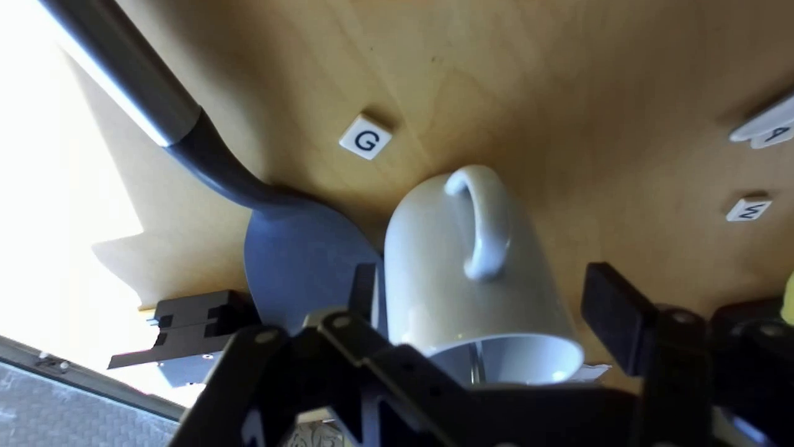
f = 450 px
- What's the camera's distance to the mug? Round it. Tell me briefly.
- I'd estimate 7 inches.
- Let me know whether the tile exceeds 2 inches in width. (Y/N)
- N
